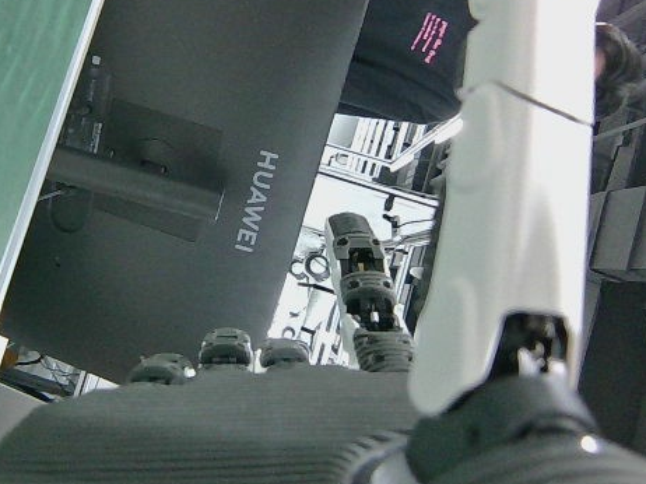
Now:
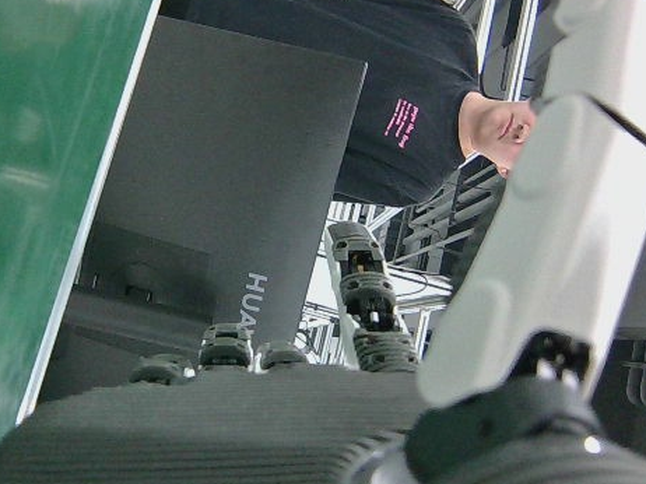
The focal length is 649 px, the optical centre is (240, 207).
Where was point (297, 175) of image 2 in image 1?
[310, 52]
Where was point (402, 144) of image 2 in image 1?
[428, 60]
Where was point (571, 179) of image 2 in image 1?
moved
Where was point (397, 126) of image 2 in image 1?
[424, 41]
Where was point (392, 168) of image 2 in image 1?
[416, 84]
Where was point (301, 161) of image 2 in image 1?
[315, 38]
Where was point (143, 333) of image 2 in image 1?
[153, 200]
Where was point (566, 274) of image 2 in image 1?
moved
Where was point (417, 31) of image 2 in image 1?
out of view
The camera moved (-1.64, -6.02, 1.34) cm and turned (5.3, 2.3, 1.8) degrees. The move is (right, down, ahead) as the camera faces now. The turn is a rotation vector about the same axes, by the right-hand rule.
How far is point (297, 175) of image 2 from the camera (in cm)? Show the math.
Same point in image 1: (310, 52)
Lens distortion: small
With the camera's turn undone = (310, 52) rotated by (-5.3, -2.3, -1.8) degrees = (279, 113)
Parallax in y = 113 − 175 = -62 px
Pixels from centre = 113 − 207 = -94 px
Depth = (focal length × move down − pixels from centre × move ahead) ÷ parallax = (649 × (-6.02) − (-94) × 1.34) ÷ (-62) = (-3906.98 − (-125.96)) ÷ (-62) = -3781.02 ÷ (-62) = 61.0 cm
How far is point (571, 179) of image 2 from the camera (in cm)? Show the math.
Same point in image 1: it moved, so can't triangulate
Estimated depth ≈ 7.6 cm
